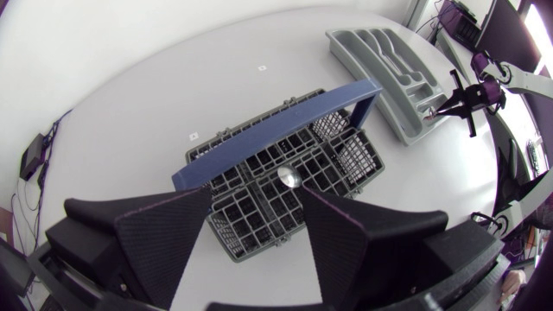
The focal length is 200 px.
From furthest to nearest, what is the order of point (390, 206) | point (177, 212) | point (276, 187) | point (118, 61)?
point (118, 61)
point (390, 206)
point (276, 187)
point (177, 212)

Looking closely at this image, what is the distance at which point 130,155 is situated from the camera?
0.364 m

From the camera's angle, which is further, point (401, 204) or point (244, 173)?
point (401, 204)

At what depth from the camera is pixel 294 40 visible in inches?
20.43

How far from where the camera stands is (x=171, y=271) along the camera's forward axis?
6.2cm

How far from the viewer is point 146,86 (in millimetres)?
456

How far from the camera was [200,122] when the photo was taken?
39.7cm

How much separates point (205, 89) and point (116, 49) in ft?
1.222

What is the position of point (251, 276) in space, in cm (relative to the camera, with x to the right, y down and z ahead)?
(-2.7, 22.3, 26.5)

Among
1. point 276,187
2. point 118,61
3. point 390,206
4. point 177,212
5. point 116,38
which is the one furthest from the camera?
point 118,61

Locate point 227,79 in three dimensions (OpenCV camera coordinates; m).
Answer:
(-0.099, -0.149, 0.450)

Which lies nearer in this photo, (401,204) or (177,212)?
(177,212)

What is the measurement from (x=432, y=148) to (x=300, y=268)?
409 mm

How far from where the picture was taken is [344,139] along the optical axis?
0.800 feet

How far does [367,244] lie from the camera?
4.1 cm

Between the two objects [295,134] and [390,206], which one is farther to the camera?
[390,206]

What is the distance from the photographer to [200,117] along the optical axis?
1.321 feet

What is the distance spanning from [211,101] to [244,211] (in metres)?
0.290

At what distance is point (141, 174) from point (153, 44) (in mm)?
427

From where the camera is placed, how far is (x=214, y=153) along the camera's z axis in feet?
0.442

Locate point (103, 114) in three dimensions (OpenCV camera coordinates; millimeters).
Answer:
(-489, -78, 424)

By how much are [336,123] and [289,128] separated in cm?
13.2

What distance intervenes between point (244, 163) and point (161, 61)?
488 millimetres
